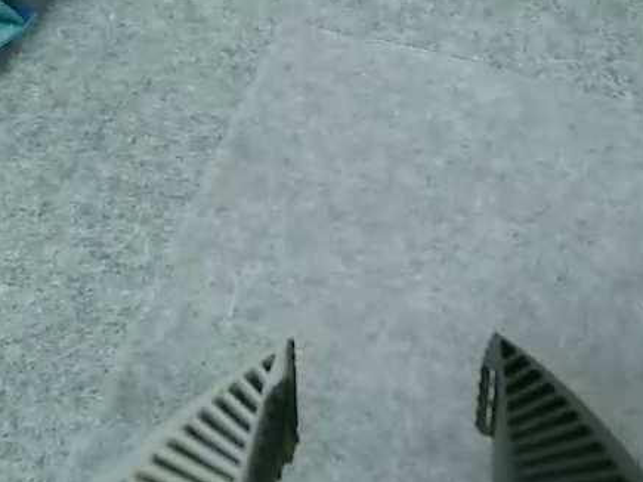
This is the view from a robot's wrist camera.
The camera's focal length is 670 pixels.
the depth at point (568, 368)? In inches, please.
12.0 in
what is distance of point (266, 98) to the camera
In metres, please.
0.385 m
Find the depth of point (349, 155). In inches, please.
14.4 in
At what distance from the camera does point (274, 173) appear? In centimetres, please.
36.1 cm
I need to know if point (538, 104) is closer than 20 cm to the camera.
No
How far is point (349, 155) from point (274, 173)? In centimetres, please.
4.2 cm
